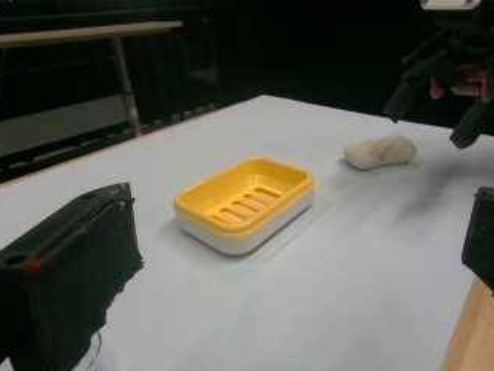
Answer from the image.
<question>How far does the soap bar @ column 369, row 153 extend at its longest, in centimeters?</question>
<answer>9.2 centimeters end to end.</answer>
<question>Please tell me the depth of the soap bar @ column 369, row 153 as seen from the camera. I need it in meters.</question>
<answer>I'd say 0.423 meters.</answer>
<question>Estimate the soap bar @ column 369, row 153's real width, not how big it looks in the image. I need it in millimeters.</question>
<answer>Something like 36 millimeters.</answer>
